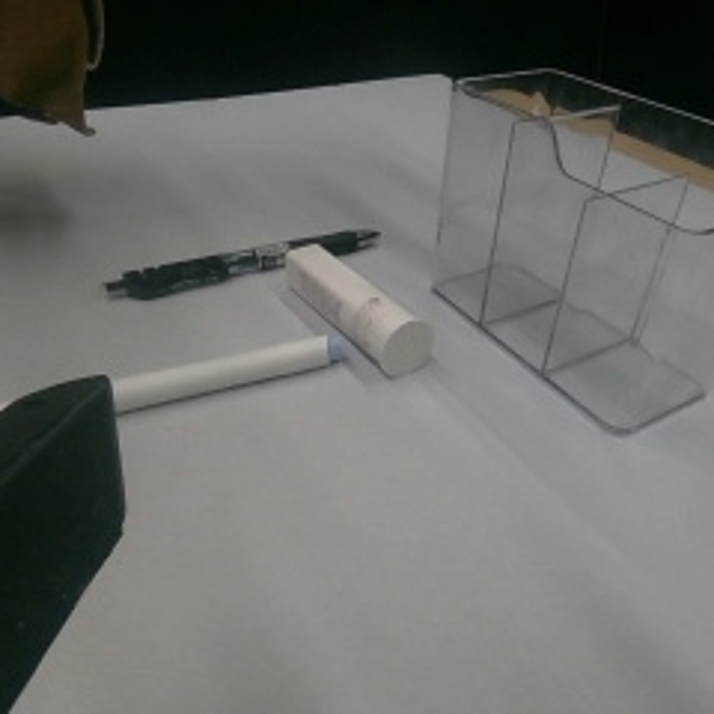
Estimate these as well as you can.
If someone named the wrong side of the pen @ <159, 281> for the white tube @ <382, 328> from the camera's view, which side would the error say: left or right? left
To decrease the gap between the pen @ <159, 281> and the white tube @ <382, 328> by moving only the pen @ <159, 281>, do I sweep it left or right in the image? right
